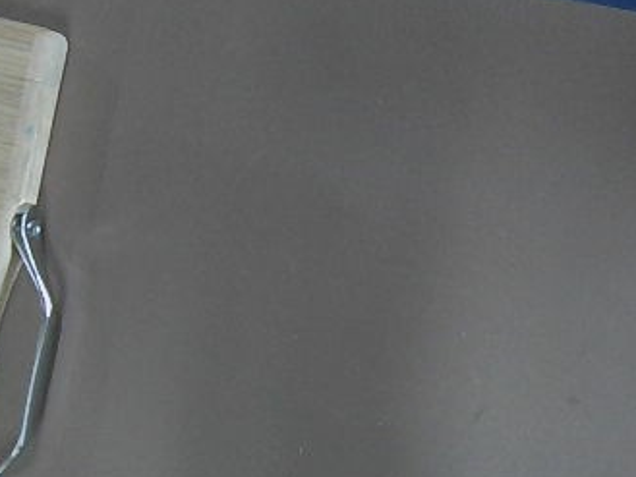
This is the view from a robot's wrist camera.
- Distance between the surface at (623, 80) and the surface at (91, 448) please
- Around 23.1 cm
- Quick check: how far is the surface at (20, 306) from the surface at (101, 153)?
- Around 6.3 cm
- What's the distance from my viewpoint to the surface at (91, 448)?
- Around 33.6 cm
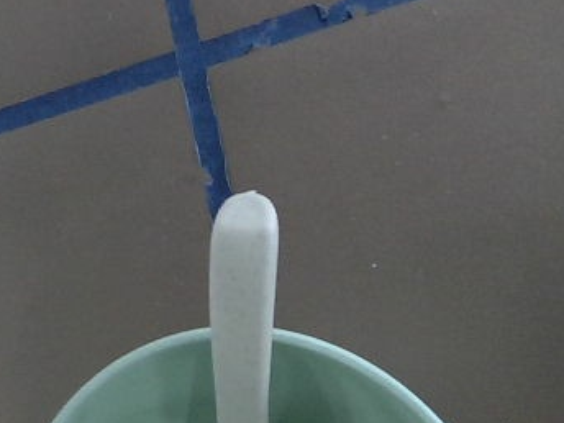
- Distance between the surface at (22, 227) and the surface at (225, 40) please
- Around 10.4 cm
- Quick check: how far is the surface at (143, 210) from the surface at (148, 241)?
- Around 1.2 cm
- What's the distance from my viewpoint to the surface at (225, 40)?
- Around 27.6 cm
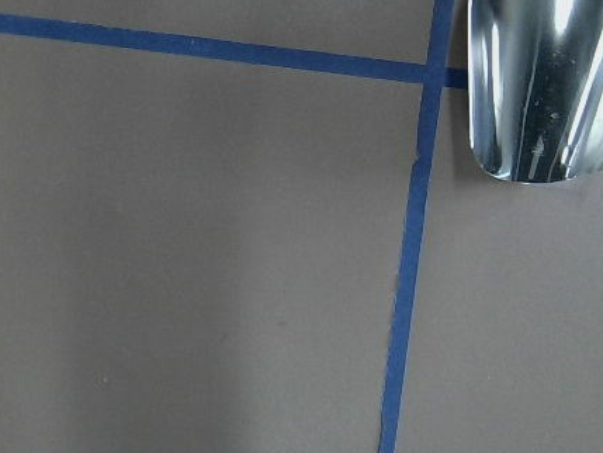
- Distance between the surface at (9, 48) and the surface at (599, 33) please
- Around 29.6 cm
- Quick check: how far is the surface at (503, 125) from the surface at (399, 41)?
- Around 6.9 cm
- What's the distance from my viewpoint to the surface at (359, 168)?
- Around 34.0 cm
